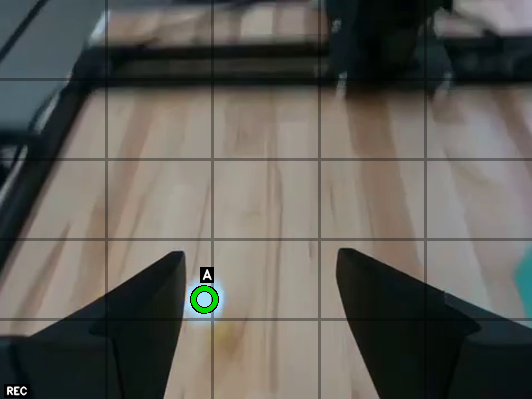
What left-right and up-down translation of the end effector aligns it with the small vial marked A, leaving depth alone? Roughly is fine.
left by 3 cm / down by 11 cm

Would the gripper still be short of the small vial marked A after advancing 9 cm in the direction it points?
yes

